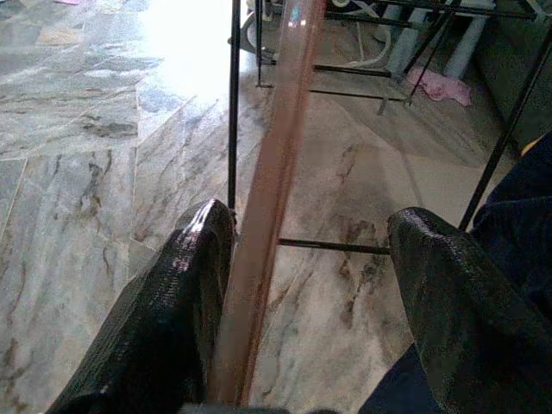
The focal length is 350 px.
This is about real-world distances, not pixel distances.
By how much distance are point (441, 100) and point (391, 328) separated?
91.0 centimetres

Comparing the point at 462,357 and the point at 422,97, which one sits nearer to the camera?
the point at 462,357

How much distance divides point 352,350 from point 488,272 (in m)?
0.786

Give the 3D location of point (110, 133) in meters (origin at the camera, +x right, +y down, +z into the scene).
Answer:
(-0.512, -0.216, 1.079)

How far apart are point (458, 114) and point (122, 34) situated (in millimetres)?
1333

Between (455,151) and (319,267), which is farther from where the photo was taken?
(455,151)

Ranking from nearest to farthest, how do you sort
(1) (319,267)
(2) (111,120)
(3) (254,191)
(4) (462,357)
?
(4) (462,357), (3) (254,191), (1) (319,267), (2) (111,120)

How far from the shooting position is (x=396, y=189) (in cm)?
104.3

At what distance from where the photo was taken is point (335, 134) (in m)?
1.153

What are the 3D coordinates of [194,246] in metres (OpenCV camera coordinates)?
(-0.017, 0.009, 0.071)

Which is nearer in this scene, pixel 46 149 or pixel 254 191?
pixel 254 191

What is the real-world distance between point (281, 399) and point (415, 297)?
725 millimetres

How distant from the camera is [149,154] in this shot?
3.420 feet

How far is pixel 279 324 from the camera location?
790mm

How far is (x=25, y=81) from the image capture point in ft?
3.883

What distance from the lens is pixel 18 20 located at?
1383 mm

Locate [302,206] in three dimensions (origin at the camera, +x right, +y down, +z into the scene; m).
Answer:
(0.073, 0.010, 0.980)

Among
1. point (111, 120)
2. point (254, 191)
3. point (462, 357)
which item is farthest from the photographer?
point (111, 120)

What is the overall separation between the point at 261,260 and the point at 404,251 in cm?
3.7

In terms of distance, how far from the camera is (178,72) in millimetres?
1279

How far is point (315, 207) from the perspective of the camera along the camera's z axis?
98.1 cm

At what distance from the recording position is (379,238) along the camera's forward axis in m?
0.942

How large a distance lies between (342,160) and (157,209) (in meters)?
0.568
